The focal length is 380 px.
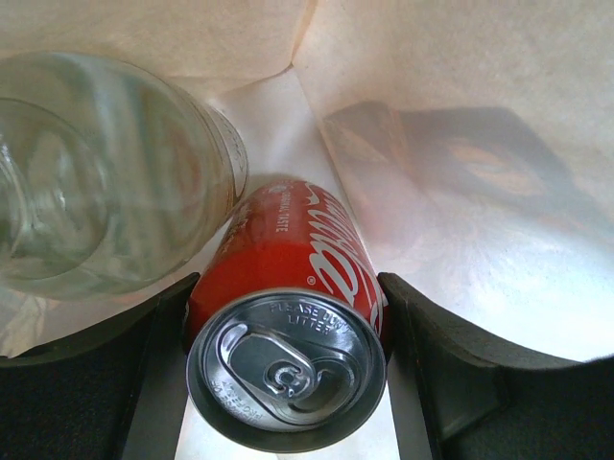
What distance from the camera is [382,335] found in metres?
0.11

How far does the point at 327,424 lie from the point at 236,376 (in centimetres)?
3.1

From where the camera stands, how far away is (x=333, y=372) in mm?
100

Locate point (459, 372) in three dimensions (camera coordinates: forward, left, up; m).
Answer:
(0.066, -0.026, -0.024)

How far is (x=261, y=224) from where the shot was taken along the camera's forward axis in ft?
0.41

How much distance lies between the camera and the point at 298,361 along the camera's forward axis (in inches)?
3.85

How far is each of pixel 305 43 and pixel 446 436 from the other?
6.42 inches

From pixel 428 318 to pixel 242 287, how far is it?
4.9 cm

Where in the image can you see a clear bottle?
(97, 172)

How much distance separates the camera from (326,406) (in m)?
0.10

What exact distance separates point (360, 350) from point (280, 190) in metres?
0.08

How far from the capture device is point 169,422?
10.1cm

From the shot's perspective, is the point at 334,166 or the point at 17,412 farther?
the point at 334,166

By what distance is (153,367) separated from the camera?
0.09 m

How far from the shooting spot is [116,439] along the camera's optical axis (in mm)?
75

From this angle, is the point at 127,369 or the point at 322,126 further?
the point at 322,126

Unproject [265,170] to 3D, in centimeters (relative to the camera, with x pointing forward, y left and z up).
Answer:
(19.6, 2.4, 3.4)

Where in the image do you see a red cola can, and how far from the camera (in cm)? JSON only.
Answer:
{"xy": [288, 369], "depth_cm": 9.9}

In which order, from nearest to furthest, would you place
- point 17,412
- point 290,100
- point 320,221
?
point 17,412 → point 320,221 → point 290,100
